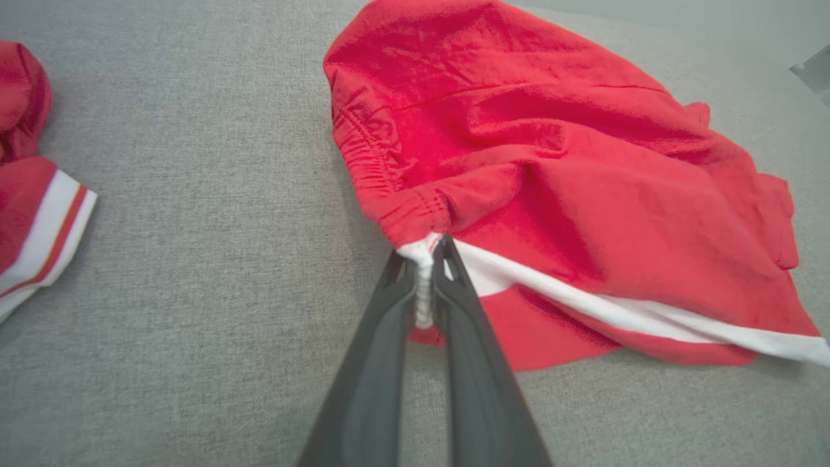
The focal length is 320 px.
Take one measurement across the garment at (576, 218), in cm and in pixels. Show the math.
Real span ≈ 16.9 cm
Edges: (574, 34), (578, 359)
Apparent span = sqrt((578 - 574)^2 + (359 - 34)^2) = 325 px
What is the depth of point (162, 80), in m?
0.188
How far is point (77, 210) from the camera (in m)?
0.136
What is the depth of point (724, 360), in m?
0.174
